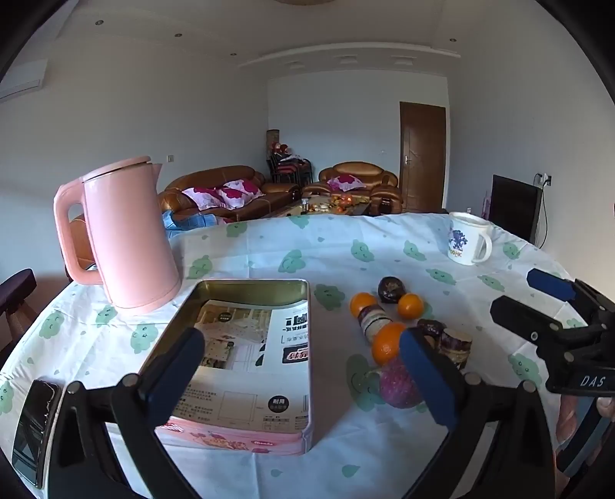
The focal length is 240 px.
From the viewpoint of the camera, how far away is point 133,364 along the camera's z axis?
208 millimetres

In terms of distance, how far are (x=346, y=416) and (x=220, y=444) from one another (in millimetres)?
108

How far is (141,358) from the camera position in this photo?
218 mm

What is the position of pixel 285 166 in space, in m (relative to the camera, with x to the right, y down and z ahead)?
(-0.266, -1.703, 3.912)

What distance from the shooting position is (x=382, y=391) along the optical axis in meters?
0.168

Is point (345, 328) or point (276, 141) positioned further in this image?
point (276, 141)

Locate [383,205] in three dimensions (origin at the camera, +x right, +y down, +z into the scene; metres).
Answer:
(1.188, -0.816, 3.171)

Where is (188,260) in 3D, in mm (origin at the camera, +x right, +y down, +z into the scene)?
(-220, -5, 424)

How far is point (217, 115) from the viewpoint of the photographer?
9.590ft

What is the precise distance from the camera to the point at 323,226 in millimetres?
488

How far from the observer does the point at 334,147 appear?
13.131ft

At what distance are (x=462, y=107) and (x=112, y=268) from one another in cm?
425.8

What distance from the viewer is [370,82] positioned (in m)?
3.237

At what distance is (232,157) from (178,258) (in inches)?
141.32

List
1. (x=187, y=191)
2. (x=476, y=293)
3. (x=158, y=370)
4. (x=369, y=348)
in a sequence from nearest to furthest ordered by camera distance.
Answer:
(x=158, y=370) < (x=369, y=348) < (x=476, y=293) < (x=187, y=191)

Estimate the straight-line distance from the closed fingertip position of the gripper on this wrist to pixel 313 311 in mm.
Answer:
184

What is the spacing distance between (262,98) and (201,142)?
1.971 meters

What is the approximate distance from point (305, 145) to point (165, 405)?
15.480 feet

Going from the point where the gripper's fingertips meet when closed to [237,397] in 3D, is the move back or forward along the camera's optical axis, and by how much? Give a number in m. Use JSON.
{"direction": "forward", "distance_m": 0.057}

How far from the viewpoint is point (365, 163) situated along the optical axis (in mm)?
3660

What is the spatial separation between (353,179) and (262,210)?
5.283ft

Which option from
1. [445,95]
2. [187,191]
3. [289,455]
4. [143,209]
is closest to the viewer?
[289,455]

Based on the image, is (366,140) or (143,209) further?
(366,140)

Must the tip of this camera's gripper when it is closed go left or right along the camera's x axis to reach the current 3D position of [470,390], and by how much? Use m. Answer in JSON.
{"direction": "right", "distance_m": 0.057}

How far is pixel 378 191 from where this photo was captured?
128.70 inches

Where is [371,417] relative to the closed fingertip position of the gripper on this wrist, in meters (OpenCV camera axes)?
(0.062, 0.100, 0.034)

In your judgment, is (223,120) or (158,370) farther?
(223,120)
